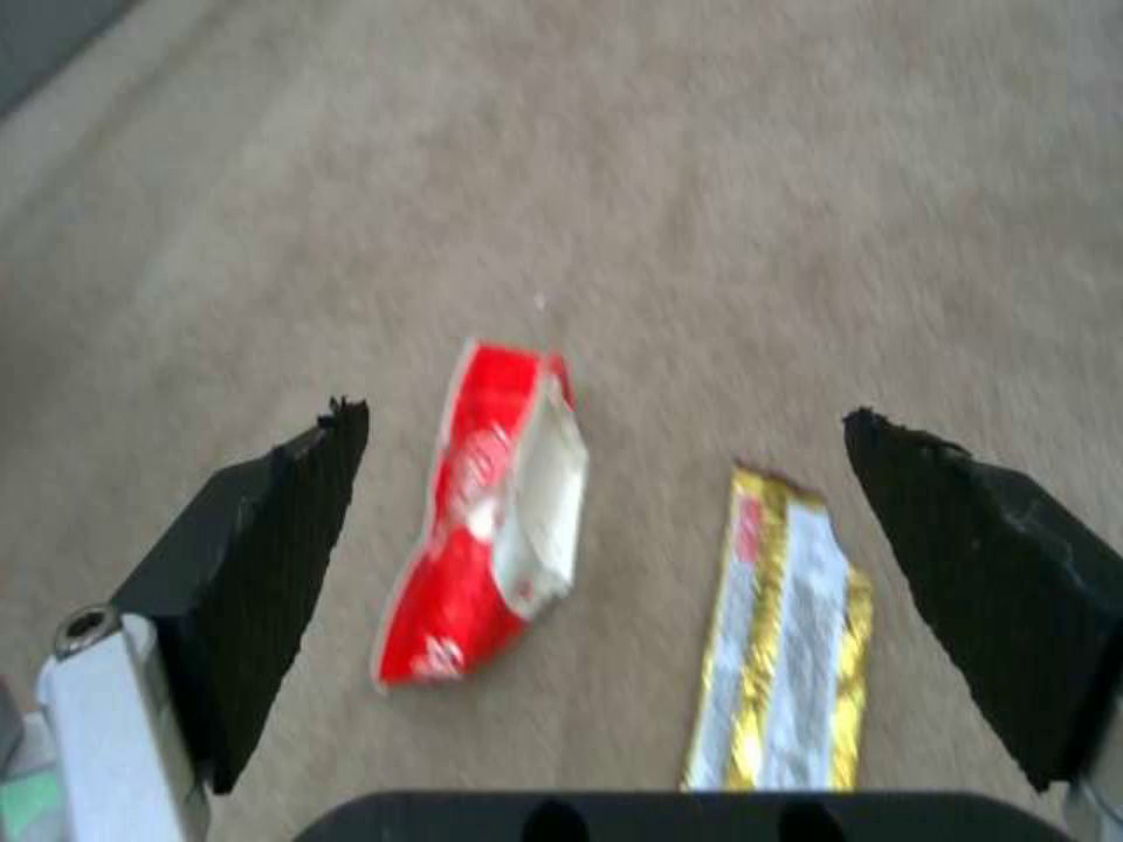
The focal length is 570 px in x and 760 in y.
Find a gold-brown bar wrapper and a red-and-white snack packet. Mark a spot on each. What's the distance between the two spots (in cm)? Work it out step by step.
Gold-brown bar wrapper: pixel (777, 655), depth ≈ 27.3 cm
Red-and-white snack packet: pixel (479, 525), depth ≈ 29.5 cm
Offset in the image plane ≈ 15.3 cm
Depth offset = 29.5 − 27.3 = 2.2 cm
Straight-line distance = √(offset in the image plane² + depth offset²) = √(15.3² + 2.2²) = 15.5 cm
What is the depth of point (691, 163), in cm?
47.3
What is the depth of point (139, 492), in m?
0.38
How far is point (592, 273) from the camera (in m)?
0.43
